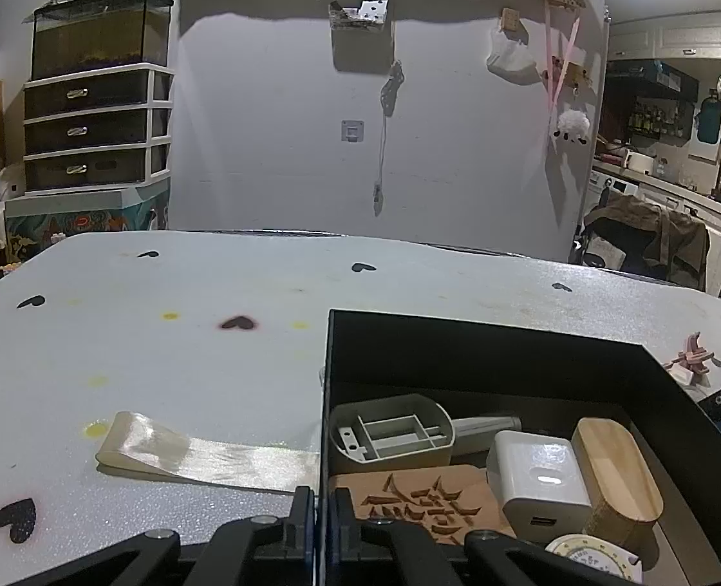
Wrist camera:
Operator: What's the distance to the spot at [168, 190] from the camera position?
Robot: It's 119.1cm away.
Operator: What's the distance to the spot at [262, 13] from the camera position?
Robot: It's 106.7cm away.
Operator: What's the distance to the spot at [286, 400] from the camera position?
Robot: It's 29.1cm away.
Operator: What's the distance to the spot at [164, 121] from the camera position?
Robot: It's 109.7cm away.
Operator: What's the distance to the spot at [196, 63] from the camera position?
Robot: It's 110.5cm away.
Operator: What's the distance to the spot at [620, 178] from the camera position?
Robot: It's 270.2cm away.
